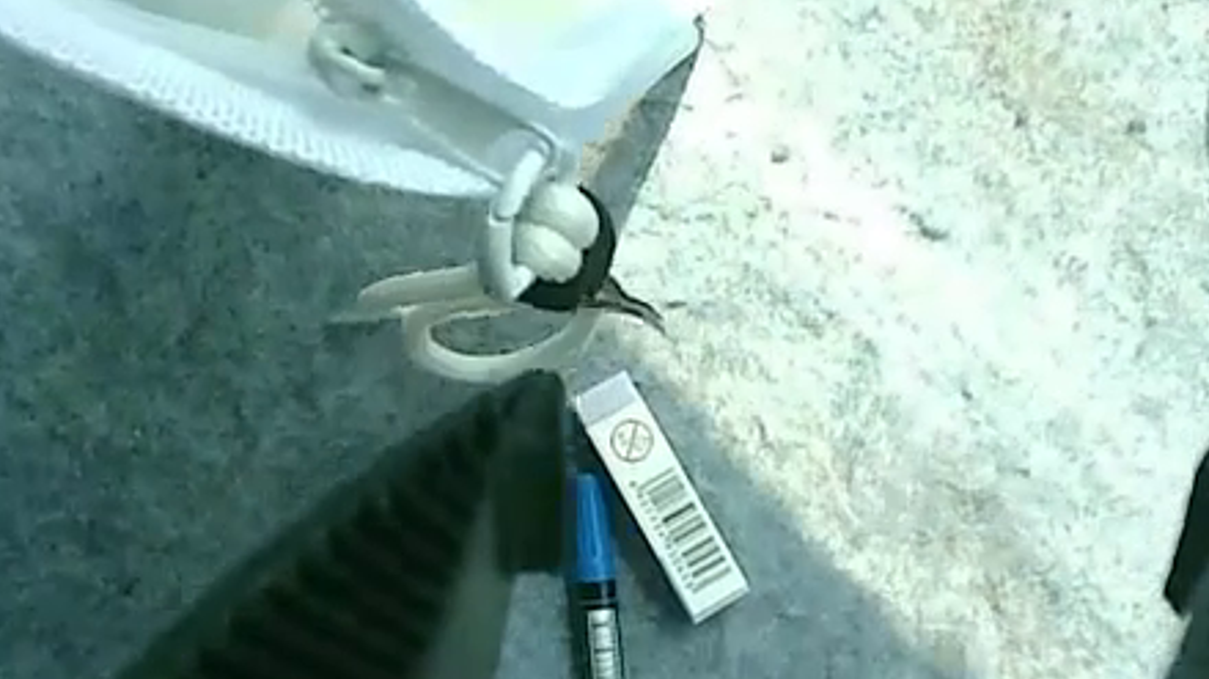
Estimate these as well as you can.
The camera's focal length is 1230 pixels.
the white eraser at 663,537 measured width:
1.5 cm
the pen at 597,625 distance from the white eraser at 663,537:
2.5 cm
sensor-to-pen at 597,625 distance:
28.7 cm
